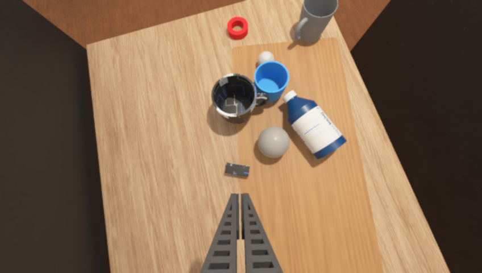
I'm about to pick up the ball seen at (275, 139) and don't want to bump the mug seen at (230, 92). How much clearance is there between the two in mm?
42mm
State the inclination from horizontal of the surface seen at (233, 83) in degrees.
86°
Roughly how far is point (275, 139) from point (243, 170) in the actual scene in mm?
100mm
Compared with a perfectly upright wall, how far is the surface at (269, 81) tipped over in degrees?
90°
